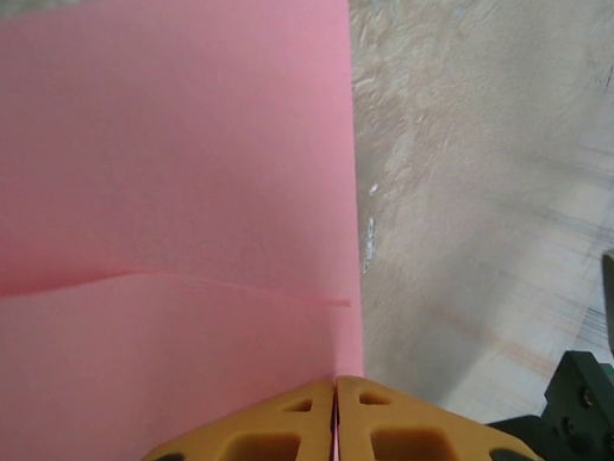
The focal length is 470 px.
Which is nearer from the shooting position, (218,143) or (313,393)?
(218,143)

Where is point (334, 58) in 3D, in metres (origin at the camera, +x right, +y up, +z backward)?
(0.004, 0.024, -0.066)

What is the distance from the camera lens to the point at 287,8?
56 millimetres

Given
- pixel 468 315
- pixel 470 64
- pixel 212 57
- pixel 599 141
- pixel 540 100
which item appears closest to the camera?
pixel 212 57

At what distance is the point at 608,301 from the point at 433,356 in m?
0.056

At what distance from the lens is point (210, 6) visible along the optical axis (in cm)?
4.9

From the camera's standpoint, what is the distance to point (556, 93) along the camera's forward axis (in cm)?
15.0

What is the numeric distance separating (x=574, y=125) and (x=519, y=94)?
78mm

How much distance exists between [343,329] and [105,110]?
0.206 ft

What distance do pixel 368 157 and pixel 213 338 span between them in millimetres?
40

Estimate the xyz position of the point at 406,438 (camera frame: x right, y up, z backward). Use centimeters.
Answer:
(1.5, -3.2, -7.1)

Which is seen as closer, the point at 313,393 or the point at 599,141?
the point at 313,393

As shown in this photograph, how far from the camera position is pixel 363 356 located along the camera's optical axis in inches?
4.32

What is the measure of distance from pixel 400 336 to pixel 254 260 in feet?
0.220

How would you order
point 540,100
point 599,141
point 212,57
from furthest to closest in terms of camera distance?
point 599,141 → point 540,100 → point 212,57

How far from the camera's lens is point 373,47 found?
2.81 inches

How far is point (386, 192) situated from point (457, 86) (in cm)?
2.9

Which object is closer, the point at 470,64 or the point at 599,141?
the point at 470,64

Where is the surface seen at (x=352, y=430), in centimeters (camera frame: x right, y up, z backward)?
(0.7, -3.0, -6.9)

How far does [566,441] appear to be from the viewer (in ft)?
0.430

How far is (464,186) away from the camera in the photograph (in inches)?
4.67

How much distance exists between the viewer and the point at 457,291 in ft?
0.476

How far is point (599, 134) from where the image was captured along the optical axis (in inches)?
9.09
